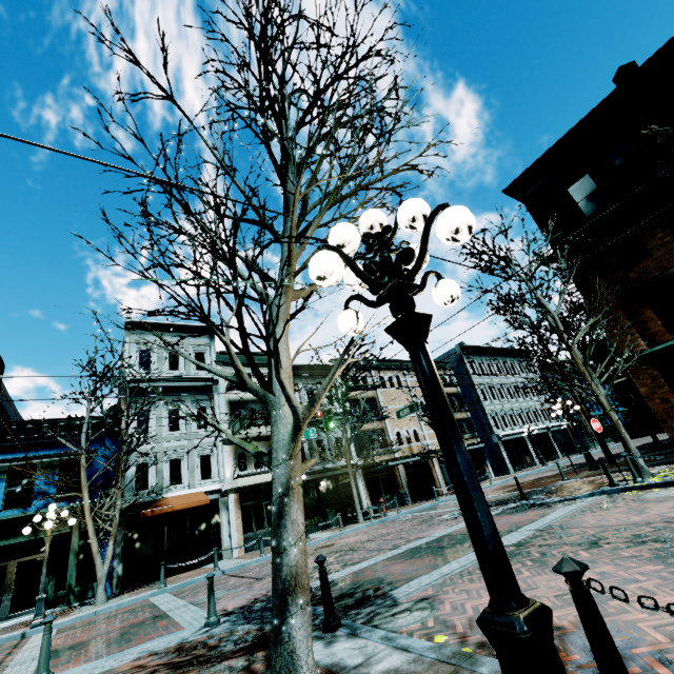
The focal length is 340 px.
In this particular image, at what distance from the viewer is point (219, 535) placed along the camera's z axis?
1823 centimetres

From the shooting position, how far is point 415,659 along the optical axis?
331cm

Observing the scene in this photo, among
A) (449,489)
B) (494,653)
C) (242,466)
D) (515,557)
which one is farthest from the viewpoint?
(449,489)

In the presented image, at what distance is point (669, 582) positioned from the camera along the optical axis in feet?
12.9

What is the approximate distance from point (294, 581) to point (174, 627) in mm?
6960

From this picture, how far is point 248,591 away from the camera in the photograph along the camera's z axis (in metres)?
9.22

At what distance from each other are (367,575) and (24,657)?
8326mm

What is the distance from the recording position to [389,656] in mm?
3500

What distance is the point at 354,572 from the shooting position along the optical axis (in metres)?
8.29

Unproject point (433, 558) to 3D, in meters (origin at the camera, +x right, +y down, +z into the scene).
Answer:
(2.20, 5.07, 7.71)

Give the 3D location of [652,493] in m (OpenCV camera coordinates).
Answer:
(8.26, 4.10, 8.83)

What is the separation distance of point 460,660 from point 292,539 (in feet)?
6.28

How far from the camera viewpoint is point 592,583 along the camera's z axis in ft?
14.4

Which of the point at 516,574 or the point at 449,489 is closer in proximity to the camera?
the point at 516,574

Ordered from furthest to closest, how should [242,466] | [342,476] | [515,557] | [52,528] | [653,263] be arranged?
[342,476], [242,466], [653,263], [52,528], [515,557]

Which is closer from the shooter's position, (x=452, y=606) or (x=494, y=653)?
(x=494, y=653)

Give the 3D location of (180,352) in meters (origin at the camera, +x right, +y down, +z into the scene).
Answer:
(-1.66, 0.16, 3.58)

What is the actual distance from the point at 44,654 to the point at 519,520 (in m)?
10.7

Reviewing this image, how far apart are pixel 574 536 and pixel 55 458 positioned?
2054 cm

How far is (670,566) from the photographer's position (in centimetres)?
435

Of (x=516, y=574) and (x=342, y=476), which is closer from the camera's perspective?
(x=516, y=574)

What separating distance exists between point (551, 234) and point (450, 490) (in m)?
21.8

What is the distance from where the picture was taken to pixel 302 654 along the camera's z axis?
8.61ft
